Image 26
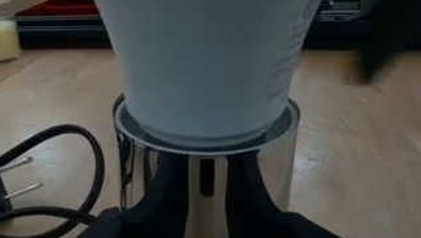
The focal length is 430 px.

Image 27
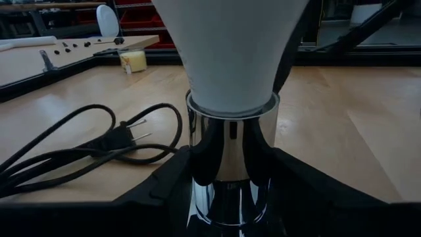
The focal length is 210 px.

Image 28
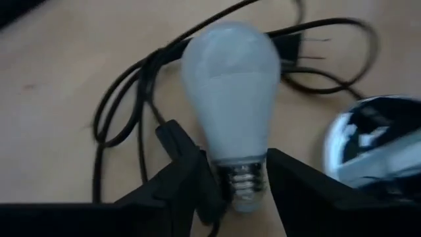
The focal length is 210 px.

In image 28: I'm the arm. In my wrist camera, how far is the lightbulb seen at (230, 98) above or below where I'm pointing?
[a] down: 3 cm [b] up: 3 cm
[b]
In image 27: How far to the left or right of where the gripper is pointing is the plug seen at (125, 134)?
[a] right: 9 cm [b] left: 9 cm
[b]
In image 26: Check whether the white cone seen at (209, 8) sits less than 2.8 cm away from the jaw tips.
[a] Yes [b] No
[b]
